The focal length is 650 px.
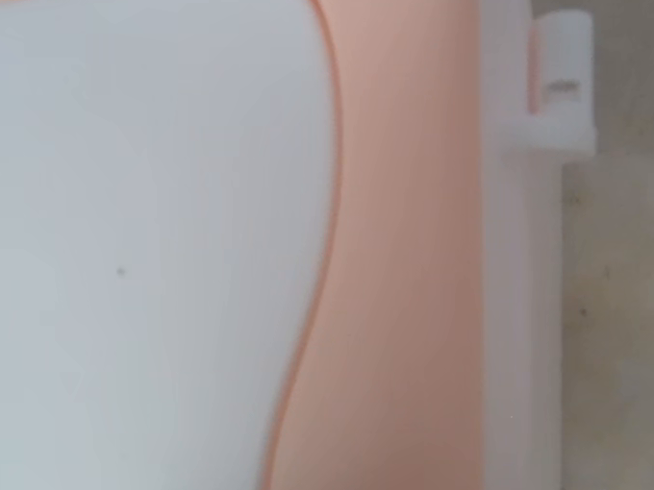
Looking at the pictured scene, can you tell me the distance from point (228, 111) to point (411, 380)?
3.9 centimetres

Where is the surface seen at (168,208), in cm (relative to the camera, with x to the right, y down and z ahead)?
(-2.0, -0.4, 8.7)

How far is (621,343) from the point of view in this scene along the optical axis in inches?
8.06

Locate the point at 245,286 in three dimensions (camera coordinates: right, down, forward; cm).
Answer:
(-1.0, 0.5, 8.3)

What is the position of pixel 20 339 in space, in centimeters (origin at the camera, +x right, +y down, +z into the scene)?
(-4.5, 1.4, 10.1)

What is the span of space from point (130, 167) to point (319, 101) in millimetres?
29

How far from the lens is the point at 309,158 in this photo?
0.258 feet

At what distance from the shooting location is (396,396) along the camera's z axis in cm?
7.8

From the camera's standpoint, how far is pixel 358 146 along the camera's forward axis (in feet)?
0.251

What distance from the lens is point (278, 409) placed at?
0.082 meters

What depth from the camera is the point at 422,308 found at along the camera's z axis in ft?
0.253

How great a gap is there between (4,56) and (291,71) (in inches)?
1.87

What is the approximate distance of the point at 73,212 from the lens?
9.5cm

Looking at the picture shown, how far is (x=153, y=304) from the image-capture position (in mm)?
90

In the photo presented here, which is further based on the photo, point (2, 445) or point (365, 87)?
point (2, 445)

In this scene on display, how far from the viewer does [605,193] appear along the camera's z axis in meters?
0.205

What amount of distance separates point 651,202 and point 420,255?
0.507 ft

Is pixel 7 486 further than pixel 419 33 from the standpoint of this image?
Yes

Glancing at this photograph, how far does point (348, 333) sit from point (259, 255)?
0.015 m

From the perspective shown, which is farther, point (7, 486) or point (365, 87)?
point (7, 486)

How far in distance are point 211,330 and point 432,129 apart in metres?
0.037
